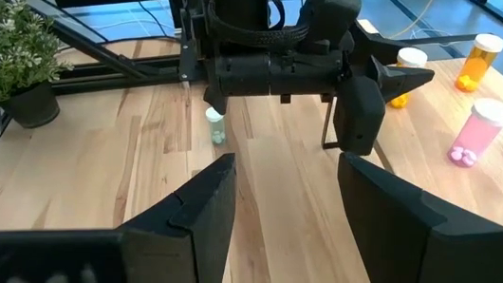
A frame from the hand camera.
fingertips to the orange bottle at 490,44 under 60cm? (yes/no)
yes
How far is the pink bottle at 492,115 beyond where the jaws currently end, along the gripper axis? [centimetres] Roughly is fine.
13cm
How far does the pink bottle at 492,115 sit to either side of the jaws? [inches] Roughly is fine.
7in to the right
